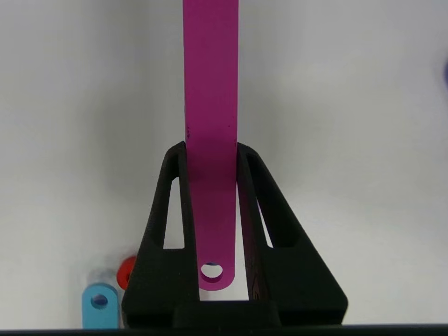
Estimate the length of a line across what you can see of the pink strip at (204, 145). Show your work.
Physical span: about 2.0 cm
Opposite edges: (185, 145), (237, 145)
Span in the image = 237 - 185 = 52 px
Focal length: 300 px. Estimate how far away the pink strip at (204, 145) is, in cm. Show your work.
Distance = focal length * physical span / span in the image = 300 * 2.0 / 52 = 11.5 cm
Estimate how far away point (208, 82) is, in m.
0.111
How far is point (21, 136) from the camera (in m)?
0.165
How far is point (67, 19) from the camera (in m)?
0.156
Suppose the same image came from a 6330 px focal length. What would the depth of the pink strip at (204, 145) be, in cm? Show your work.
Distance = focal length * physical span / span in the image = 6330 * 2.0 / 52 = 243.5 cm
